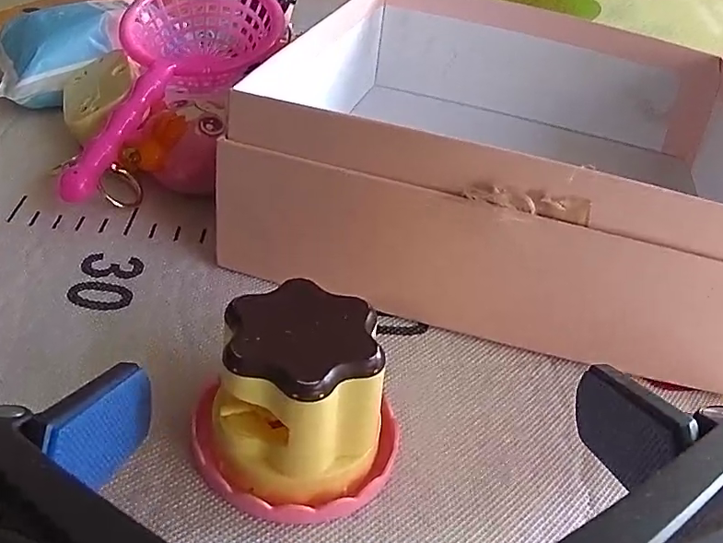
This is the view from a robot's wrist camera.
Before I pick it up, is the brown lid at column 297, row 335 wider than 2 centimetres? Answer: Yep
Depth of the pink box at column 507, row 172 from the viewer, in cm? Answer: Roughly 19.6 centimetres.
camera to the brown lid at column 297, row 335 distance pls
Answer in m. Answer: 0.146 metres.
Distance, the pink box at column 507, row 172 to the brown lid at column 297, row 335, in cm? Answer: I'd say 8.4 centimetres.
